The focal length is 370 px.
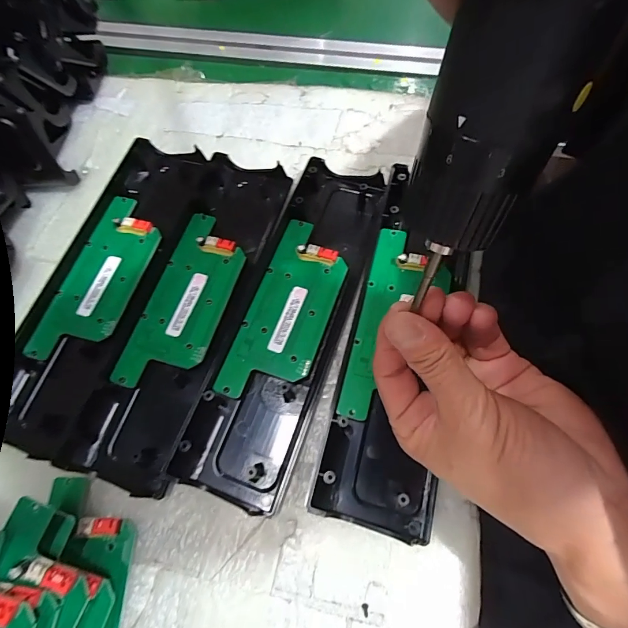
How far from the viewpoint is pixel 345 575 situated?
204mm

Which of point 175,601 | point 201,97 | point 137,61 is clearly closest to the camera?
point 175,601

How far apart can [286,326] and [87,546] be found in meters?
0.17

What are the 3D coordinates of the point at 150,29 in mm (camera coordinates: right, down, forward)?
(-182, -316, 414)

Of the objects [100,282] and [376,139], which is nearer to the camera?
[100,282]

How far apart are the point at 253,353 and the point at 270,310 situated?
3.2 cm

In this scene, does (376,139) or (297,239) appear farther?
(376,139)

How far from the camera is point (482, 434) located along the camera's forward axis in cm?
14.2

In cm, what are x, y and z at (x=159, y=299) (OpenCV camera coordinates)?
(-11.0, -1.0, 26.5)

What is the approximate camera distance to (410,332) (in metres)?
0.15

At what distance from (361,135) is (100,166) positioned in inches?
9.22

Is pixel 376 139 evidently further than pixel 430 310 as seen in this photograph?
Yes

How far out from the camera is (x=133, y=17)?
0.43 meters

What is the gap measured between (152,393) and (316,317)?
12.1 cm

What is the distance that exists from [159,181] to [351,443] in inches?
10.36

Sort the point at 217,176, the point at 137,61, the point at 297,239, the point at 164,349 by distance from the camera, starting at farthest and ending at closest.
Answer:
the point at 137,61 > the point at 217,176 > the point at 297,239 > the point at 164,349

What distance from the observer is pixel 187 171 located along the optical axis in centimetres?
31.6

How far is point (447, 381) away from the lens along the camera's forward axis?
14.8 centimetres

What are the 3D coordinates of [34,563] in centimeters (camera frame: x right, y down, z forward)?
(-13.6, 12.1, 18.1)

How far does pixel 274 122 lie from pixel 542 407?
306 mm

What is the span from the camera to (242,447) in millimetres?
231

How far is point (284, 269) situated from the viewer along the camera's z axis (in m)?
0.27

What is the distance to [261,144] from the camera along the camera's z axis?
13.00 inches
